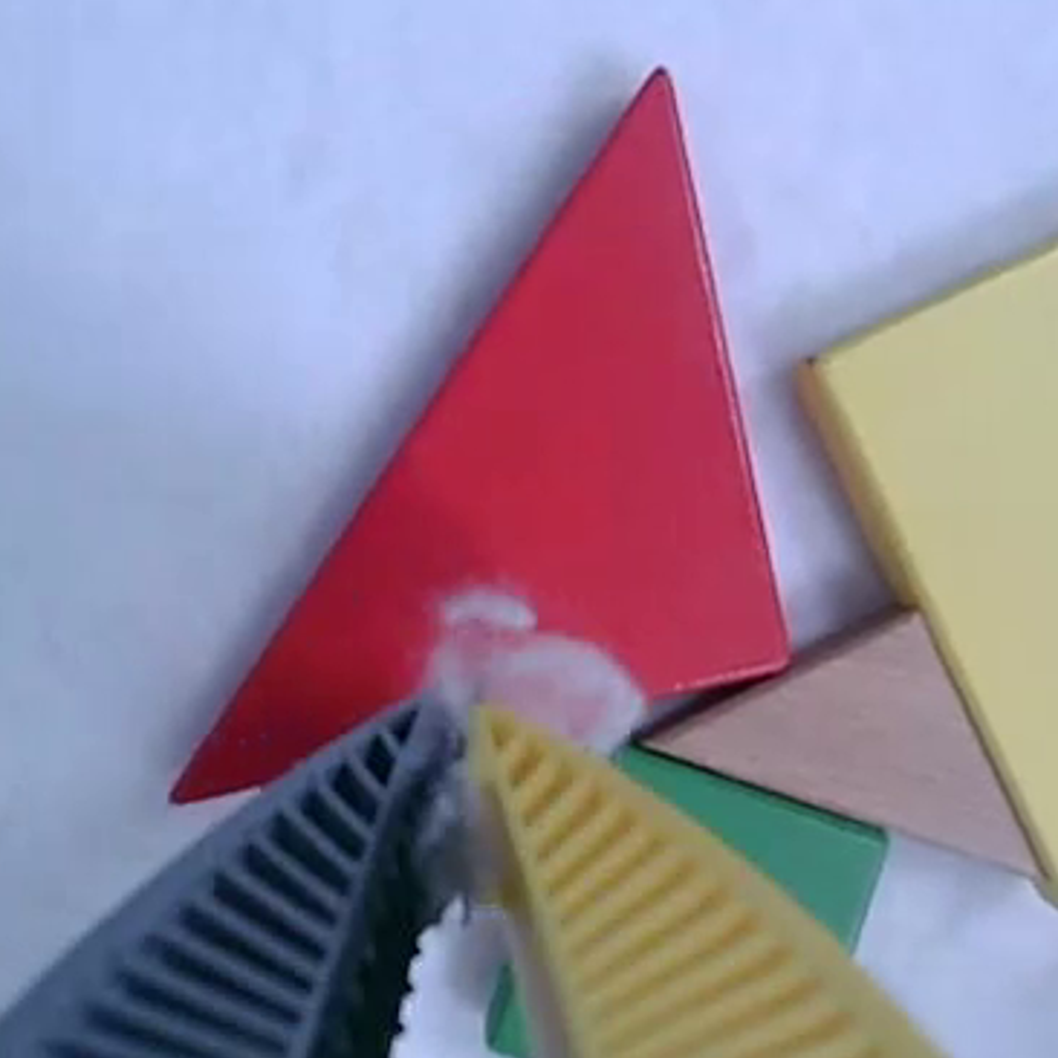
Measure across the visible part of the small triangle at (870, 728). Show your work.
Physical size: about 2.3 cm
Endpoints: (841, 812), (911, 610)
Apparent size = sqrt((911 - 841)^2 + (812 - 610)^2) = 214 px
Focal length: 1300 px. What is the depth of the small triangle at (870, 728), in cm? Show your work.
Distance = focal length * physical size / apparent size = 1300 * 2.3 / 214 = 14.0 cm
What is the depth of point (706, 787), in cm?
14.0
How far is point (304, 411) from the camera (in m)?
0.146
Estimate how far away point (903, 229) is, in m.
0.152
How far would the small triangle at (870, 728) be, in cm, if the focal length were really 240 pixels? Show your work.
Distance = focal length * physical size / apparent size = 240 * 2.3 / 214 = 2.6 cm
